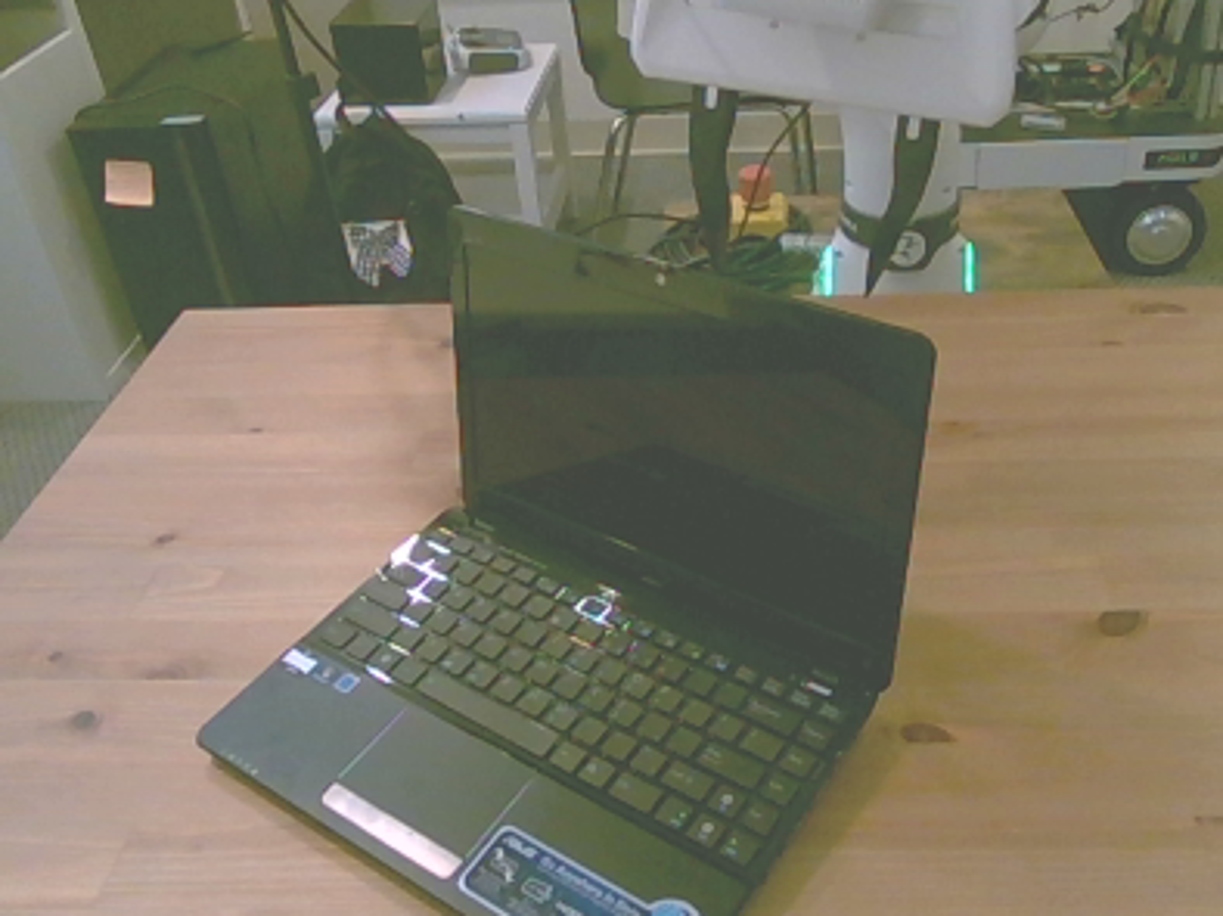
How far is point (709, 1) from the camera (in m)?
0.61
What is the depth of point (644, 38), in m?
0.62
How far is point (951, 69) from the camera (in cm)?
58.4
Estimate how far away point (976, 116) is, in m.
0.59
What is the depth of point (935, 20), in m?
0.58
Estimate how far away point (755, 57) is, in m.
0.61
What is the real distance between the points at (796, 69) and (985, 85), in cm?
9.4
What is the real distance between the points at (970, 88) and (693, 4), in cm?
14.6
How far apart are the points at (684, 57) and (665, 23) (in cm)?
1.9
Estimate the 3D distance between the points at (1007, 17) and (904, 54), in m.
0.05
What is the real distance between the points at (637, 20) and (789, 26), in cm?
8.0
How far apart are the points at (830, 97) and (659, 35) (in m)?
0.10
